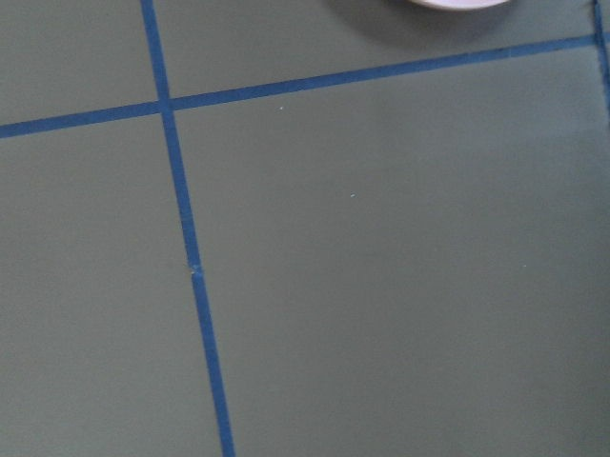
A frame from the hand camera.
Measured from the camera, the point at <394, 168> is 38 centimeters away.
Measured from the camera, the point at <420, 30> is 39 centimeters away.
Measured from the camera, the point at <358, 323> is 38 centimeters away.
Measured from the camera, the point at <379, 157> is 38 centimeters away.
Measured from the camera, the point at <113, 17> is 35 centimeters away.
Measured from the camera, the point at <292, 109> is 37 centimeters away.
